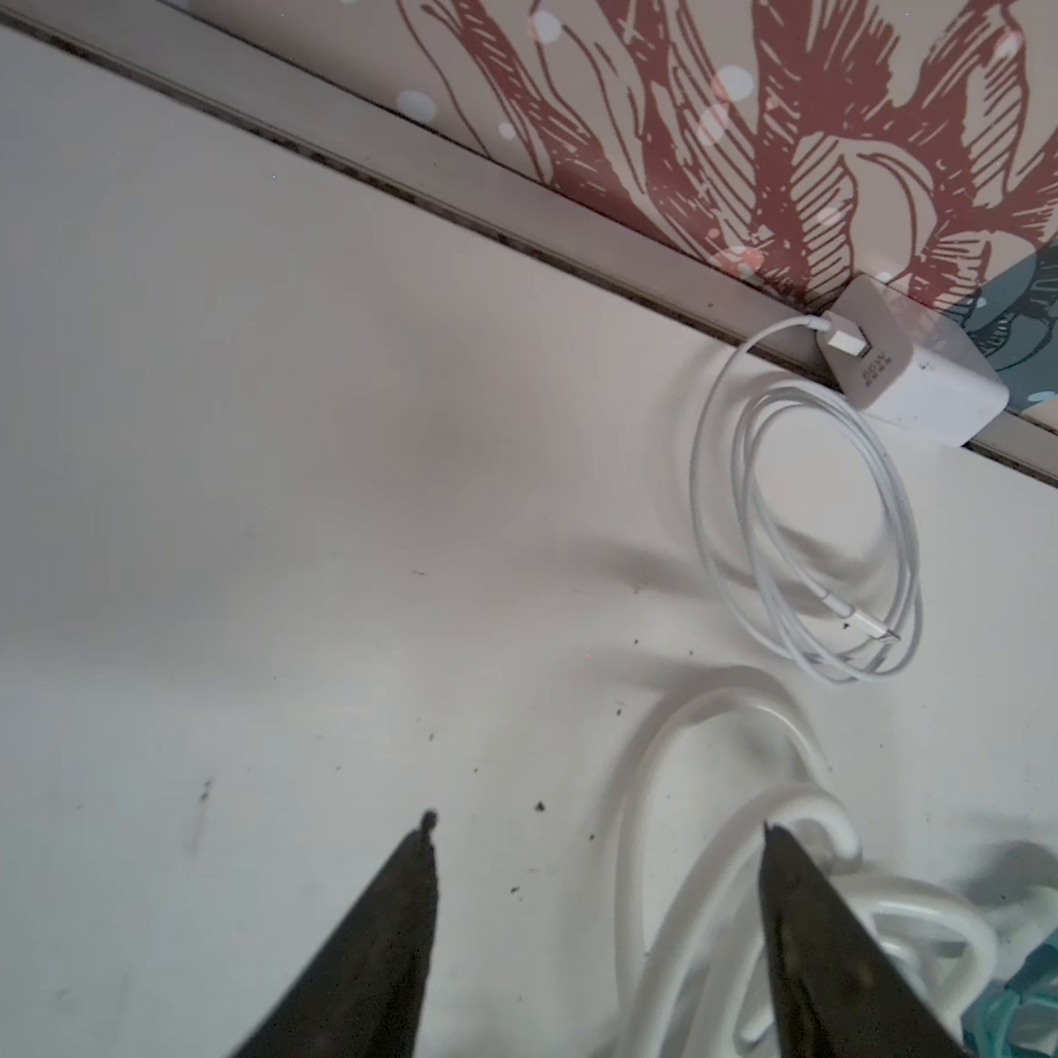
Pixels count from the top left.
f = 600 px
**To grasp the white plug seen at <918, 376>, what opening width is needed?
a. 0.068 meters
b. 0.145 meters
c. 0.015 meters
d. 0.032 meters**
a

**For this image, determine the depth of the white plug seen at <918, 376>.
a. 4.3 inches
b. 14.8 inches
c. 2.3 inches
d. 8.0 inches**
d

